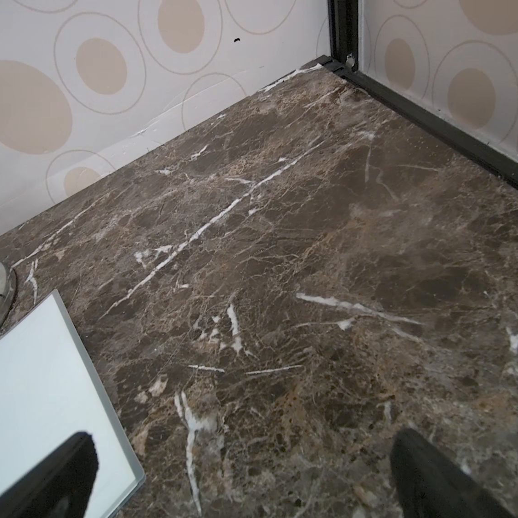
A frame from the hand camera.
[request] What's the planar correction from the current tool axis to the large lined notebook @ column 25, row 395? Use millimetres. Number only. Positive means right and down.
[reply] (-186, 116)
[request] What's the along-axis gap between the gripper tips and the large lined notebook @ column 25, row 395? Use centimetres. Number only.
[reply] 12.4
